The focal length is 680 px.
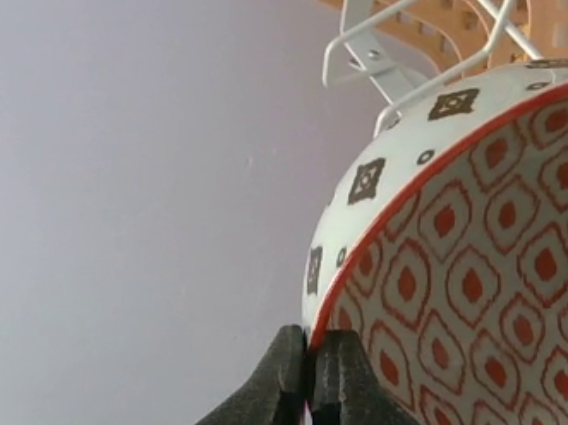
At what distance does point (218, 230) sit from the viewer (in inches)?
24.18

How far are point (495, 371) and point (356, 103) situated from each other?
1.470 ft

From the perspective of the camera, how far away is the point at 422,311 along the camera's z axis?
0.569 ft

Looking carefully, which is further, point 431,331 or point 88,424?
point 88,424

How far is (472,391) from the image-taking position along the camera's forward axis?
179 millimetres

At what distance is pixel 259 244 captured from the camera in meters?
0.613

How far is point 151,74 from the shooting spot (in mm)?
615

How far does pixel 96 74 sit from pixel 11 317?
0.230 metres

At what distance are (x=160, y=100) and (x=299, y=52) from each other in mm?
130

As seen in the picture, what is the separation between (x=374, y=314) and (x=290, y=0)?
0.493m

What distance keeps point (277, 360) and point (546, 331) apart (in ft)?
0.330

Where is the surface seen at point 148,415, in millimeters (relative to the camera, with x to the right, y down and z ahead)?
(-123, 186, 619)

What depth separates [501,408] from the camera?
0.180m

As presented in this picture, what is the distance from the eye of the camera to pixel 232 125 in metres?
0.613

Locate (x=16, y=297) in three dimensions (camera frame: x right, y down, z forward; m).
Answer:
(-0.238, 0.077, 0.623)

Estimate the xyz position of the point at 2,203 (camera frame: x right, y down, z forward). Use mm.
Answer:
(-247, -7, 622)

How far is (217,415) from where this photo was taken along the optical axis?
95 mm

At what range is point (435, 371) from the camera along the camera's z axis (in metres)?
0.175

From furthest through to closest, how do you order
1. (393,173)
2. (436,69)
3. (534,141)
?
(436,69) > (534,141) > (393,173)

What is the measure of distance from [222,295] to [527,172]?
0.467 m

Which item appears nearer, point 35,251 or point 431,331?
point 431,331

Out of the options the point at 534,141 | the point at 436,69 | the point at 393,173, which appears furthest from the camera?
the point at 436,69
